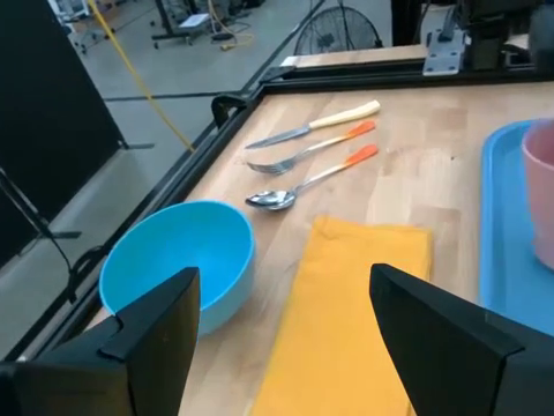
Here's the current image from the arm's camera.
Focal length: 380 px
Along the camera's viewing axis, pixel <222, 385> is 316 mm out.
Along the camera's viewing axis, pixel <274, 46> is 3358 mm out.
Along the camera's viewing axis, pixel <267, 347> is 334 mm out.
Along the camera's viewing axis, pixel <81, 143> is 2201 mm out.
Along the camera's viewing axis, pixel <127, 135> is 2681 mm out.
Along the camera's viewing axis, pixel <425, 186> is 447 mm out.
